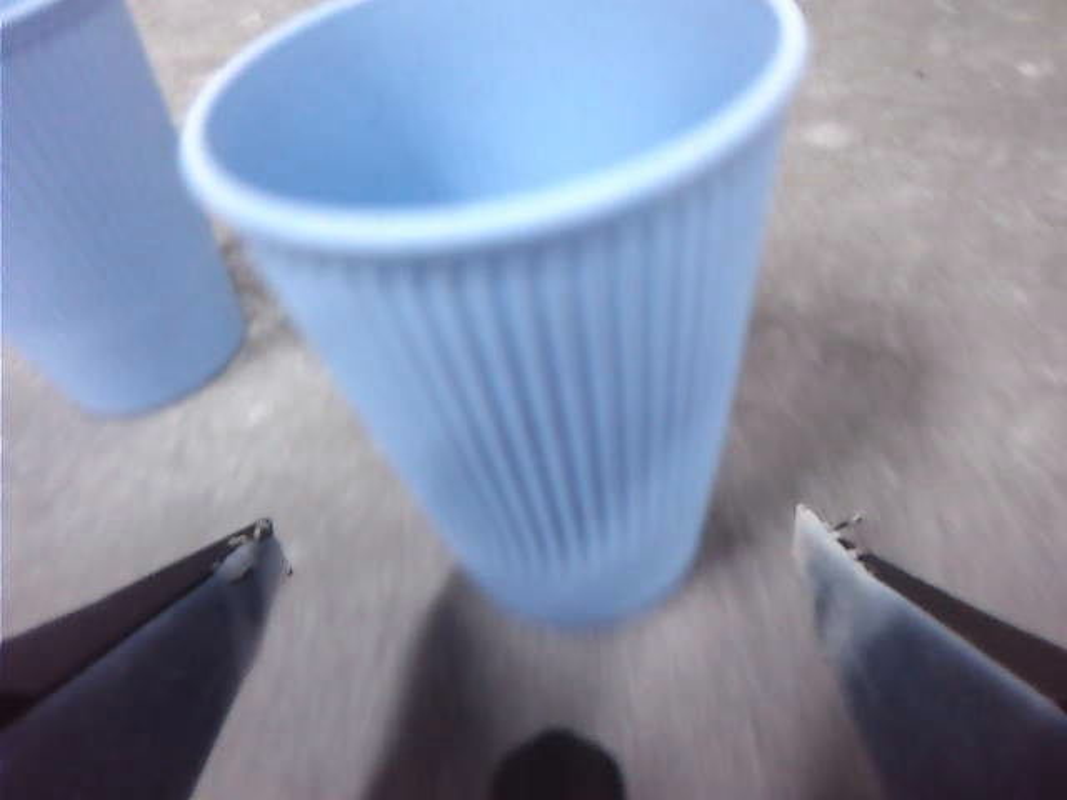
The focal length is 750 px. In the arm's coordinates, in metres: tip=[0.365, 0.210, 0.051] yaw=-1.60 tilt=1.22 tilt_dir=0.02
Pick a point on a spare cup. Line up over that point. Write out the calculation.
Spare cup: pixel (100, 219)
Going straight down, the gripper lands at: (546, 542)
Gap right in the picture ≈ -0.104 m
Gap up in the picture ≈ 0.079 m
Picture right, in the arm's axes = (cos(yaw), sin(yaw)) = (cos(-1.60), sin(-1.60)) = (-0.029, -1.000)
Picture up, in the arm's axes = (-sin(yaw), cos(yaw)) = (1.000, -0.029)
Move = gap right · picture right + gap up · picture up = -0.104 · (-0.029, -1.000) + 0.079 · (1.000, -0.029) = (0.082, 0.102) m
Target = tip + move = (0.365, 0.210) + (0.082, 0.102) = (0.447, 0.312) m
Length of the move = √(0.082² + 0.102²) = 0.131 m
Lined up before the move (within 0.02 m)? 0.131 ≥ 0.02, so no
